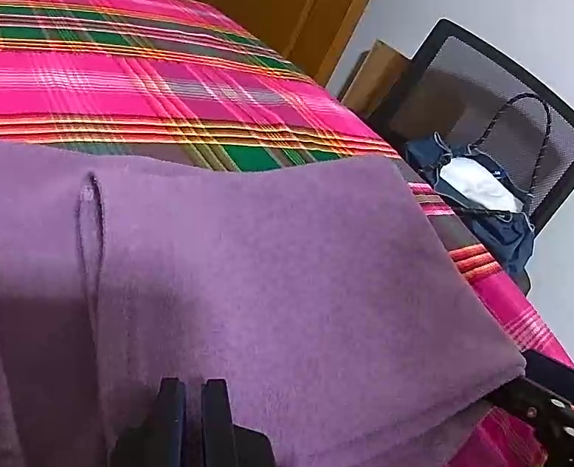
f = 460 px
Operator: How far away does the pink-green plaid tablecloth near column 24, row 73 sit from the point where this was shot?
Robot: Looks like 25.1 cm.
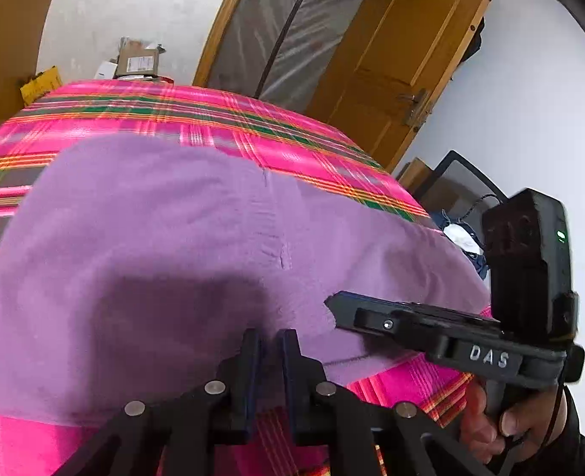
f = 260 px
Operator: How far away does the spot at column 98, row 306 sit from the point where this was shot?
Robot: Looks like 9.0 cm.
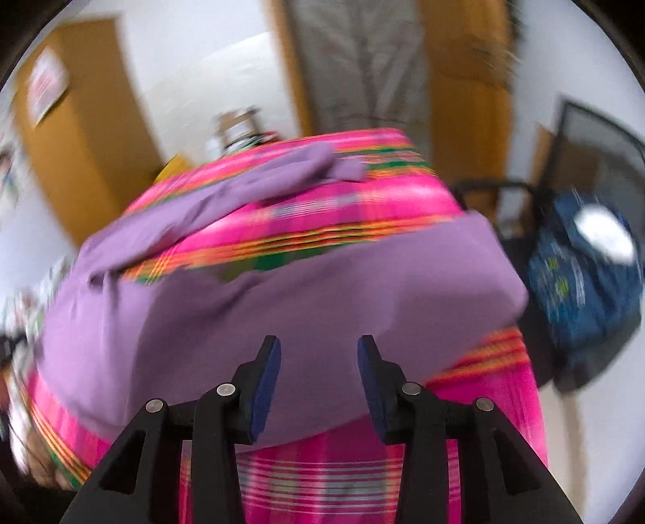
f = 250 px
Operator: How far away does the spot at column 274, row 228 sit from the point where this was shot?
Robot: Looks like 27.9 cm.
